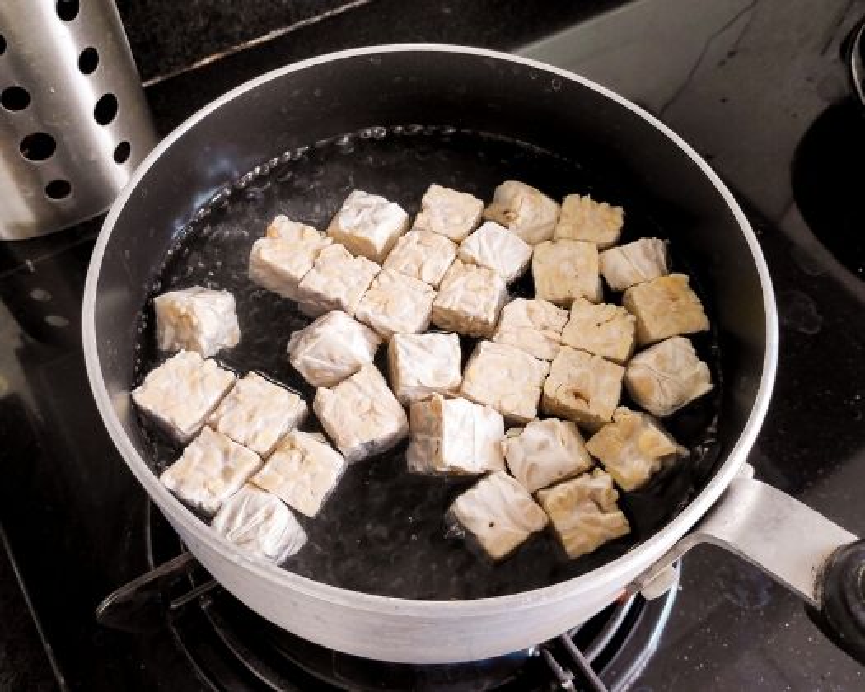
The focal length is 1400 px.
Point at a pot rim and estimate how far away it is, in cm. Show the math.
Pixel: (389, 602)
Edge pixels: (83, 340), (760, 424)
Apparent size = √((760 − 83)² + (424 − 340)²) = 682 px
Actual size ≈ 16.4 cm
Distance from the camera = focal length × actual size ÷ apparent size = 1400 × 16.4 ÷ 682 = 33.7 cm
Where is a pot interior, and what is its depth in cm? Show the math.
Pixel: (401, 160)
Edge pixels: (124, 205), (762, 353)
Apparent size = √((762 − 124)² + (353 − 205)²) = 655 px
Actual size ≈ 20.5 cm
Distance from the camera = focal length × actual size ÷ apparent size = 1400 × 20.5 ÷ 655 = 43.8 cm
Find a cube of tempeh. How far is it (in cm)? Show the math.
Pixel: (183, 392)
Edge pixels: (147, 414), (224, 369)
Apparent size = √((224 − 147)² + (414 − 369)²) = 89 px
Actual size ≈ 2.6 cm
Distance from the camera = focal length × actual size ÷ apparent size = 1400 × 2.6 ÷ 89 = 40.9 cm
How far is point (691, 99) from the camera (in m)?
0.519
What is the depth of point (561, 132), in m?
0.454
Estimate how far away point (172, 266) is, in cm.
44.0
